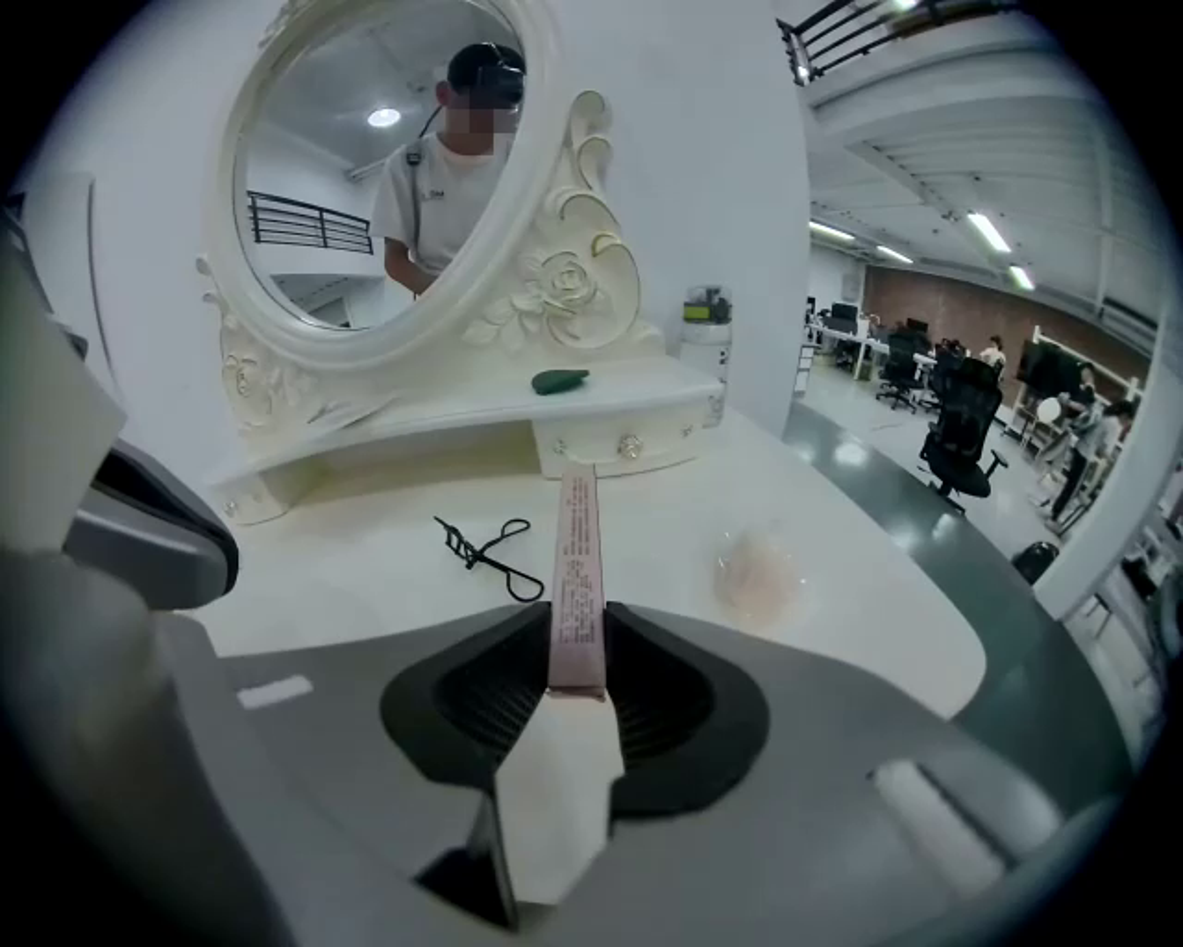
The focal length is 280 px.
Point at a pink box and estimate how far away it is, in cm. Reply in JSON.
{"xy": [577, 539], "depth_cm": 12.8}
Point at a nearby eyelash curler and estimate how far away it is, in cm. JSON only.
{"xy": [487, 546], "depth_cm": 21.3}
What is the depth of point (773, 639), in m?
0.131
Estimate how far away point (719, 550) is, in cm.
19.3
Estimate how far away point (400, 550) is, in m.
0.221
